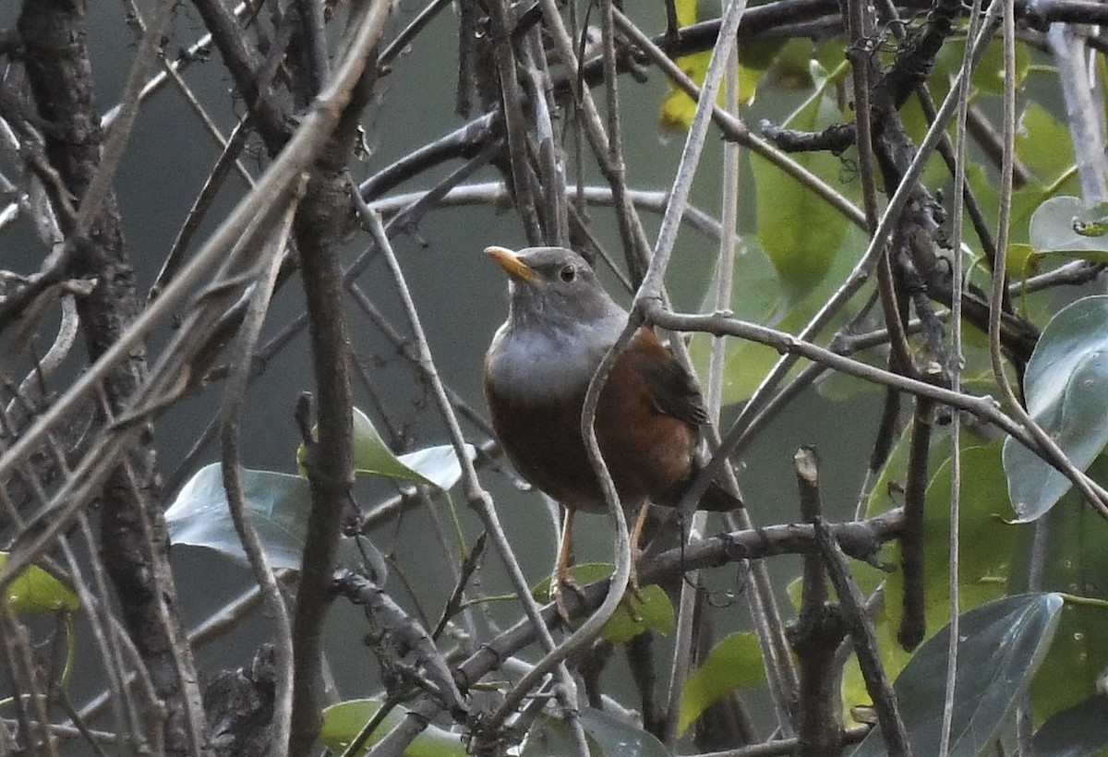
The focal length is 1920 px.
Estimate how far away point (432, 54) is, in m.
1.088
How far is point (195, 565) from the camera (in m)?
1.085
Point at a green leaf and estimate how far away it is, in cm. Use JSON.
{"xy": [973, 551], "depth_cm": 73.1}
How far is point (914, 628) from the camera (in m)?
0.733
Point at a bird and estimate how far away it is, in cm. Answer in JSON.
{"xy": [560, 386], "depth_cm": 84.0}
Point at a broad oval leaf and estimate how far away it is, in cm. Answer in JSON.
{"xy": [267, 518], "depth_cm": 70.7}
